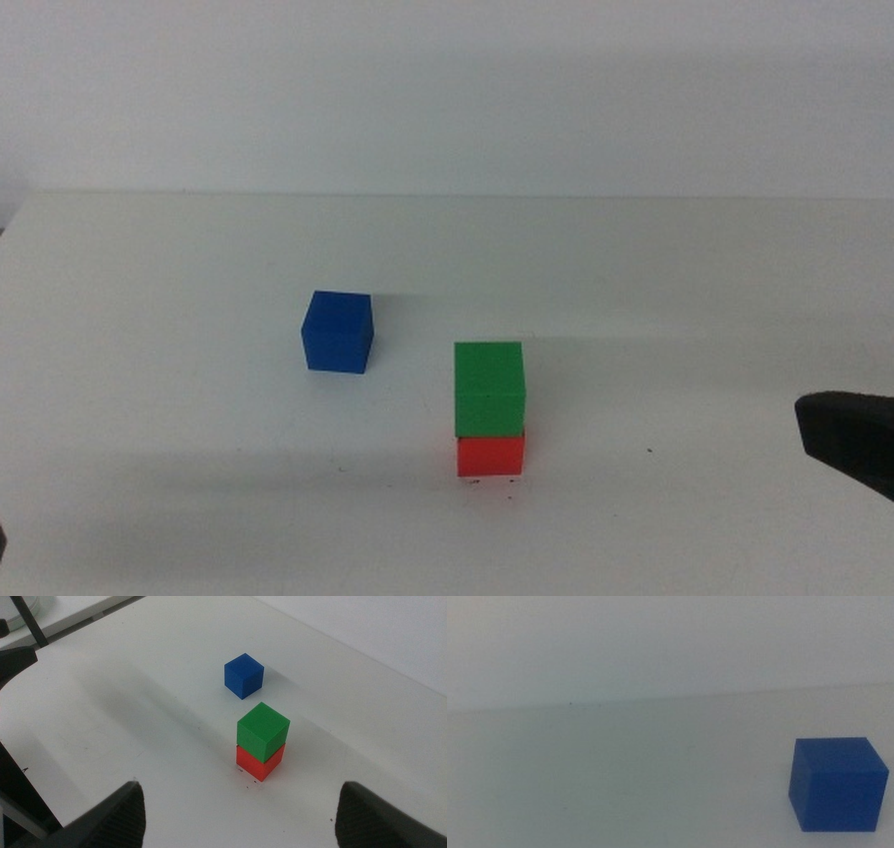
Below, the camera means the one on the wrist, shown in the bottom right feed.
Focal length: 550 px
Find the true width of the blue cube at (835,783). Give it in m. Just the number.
0.067
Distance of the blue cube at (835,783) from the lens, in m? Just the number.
0.386
